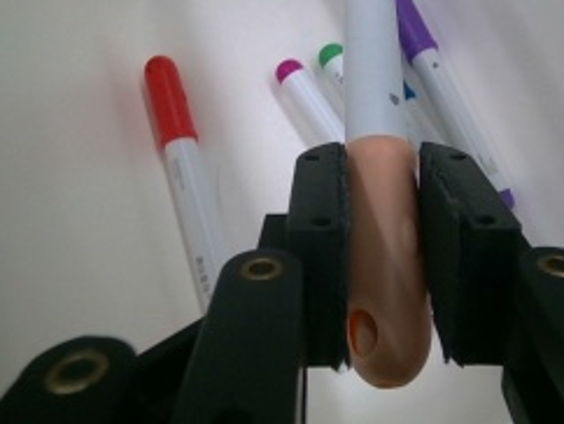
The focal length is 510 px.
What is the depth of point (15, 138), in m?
0.115
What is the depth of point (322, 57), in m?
0.259
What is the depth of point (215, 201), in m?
0.231
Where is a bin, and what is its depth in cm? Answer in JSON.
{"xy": [57, 33], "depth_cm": 16.7}
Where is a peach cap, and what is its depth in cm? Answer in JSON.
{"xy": [385, 224], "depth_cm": 9.3}
